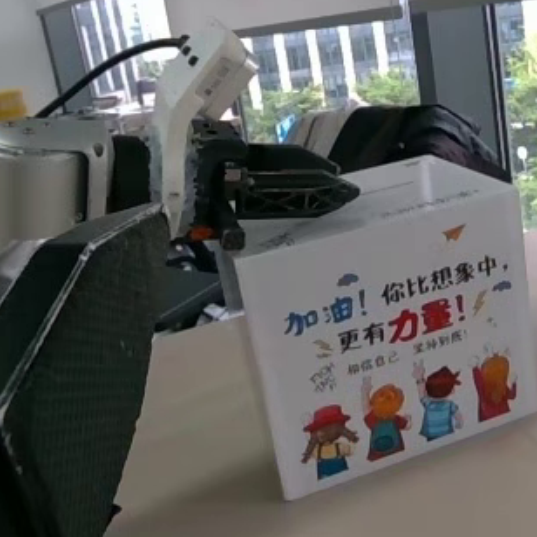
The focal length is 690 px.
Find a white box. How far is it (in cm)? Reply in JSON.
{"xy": [387, 292], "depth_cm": 34.3}
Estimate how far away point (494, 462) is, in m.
0.368
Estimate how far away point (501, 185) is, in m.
0.351
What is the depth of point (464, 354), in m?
0.367
